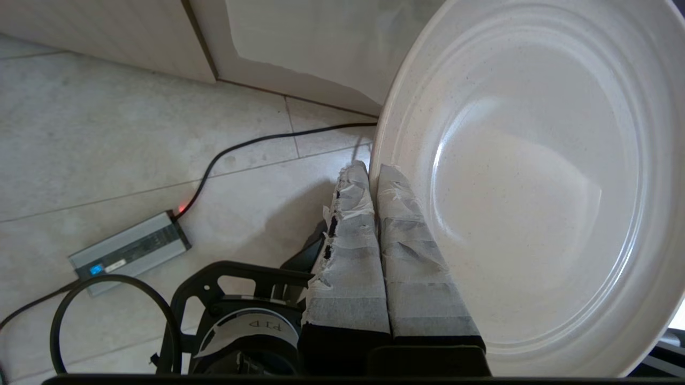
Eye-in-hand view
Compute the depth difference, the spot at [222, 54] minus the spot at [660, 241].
About 438 millimeters.

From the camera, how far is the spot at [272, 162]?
About 860 millimeters.

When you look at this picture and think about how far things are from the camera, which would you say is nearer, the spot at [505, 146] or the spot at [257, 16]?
The spot at [505, 146].

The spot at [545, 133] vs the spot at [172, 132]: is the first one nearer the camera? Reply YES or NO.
YES.

